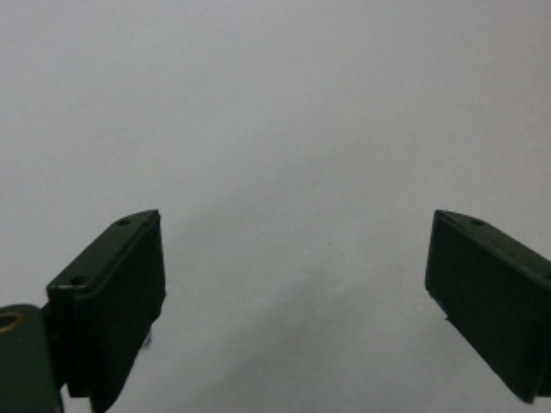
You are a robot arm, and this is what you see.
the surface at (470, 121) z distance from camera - 17.1 cm.
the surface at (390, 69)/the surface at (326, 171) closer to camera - The surface at (326, 171).
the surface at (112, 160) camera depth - 18.9 cm.
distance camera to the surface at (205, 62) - 22.0 cm.
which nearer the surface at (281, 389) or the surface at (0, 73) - The surface at (281, 389).
